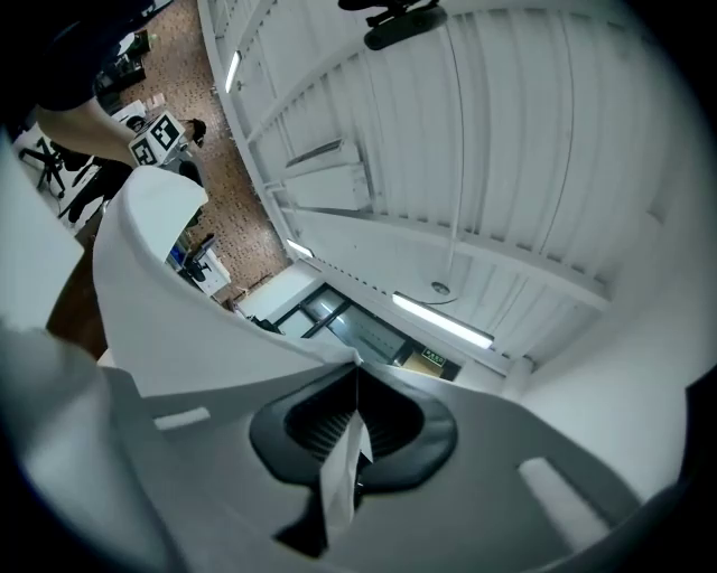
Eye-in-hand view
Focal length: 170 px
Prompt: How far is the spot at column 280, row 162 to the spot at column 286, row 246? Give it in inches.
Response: 91.3 inches

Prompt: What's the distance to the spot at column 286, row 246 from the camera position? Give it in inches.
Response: 177.6 inches

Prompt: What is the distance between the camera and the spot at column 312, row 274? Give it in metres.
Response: 4.285 metres

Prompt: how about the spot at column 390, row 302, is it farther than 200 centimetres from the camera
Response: yes

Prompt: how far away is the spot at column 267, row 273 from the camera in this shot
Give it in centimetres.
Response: 442.9 centimetres

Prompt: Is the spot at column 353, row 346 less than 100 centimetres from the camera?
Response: no

